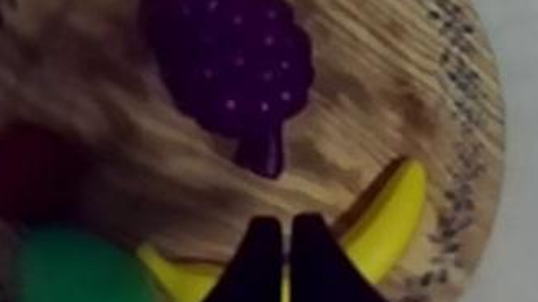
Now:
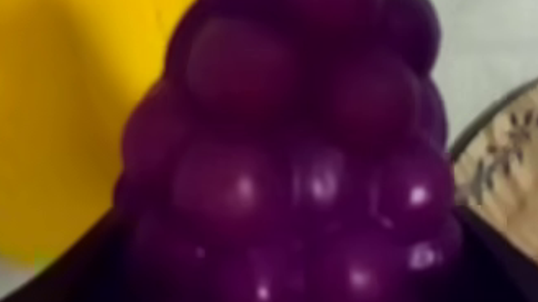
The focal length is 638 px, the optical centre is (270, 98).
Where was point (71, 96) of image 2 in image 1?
out of view
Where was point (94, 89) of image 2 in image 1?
out of view
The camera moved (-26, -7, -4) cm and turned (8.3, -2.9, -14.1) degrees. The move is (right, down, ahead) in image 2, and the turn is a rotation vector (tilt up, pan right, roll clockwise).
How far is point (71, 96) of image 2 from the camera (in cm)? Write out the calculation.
Same point in image 1: out of view, so can't triangulate
Depth ≈ 33.7 cm
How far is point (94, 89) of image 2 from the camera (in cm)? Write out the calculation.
Same point in image 1: out of view, so can't triangulate
Depth ≈ 34.5 cm
